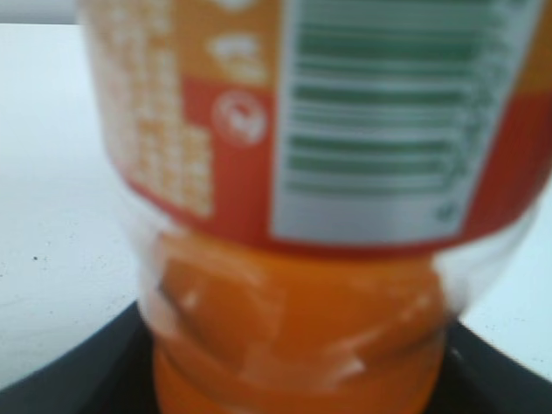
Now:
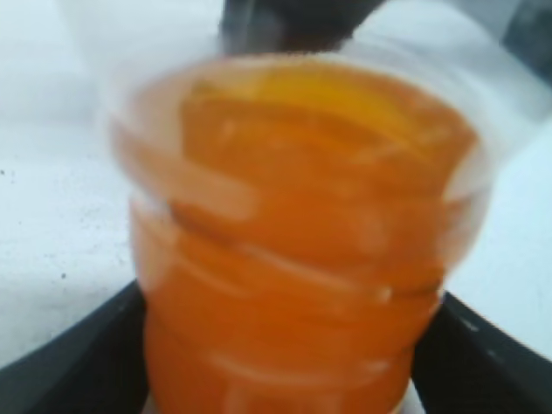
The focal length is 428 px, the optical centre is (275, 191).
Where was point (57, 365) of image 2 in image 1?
on the gripper
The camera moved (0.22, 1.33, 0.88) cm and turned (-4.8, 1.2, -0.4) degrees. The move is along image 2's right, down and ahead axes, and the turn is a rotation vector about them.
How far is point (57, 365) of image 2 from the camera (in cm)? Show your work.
Match in image 1: it moves with the camera, so can't triangulate
Estimated depth ≈ 7.4 cm
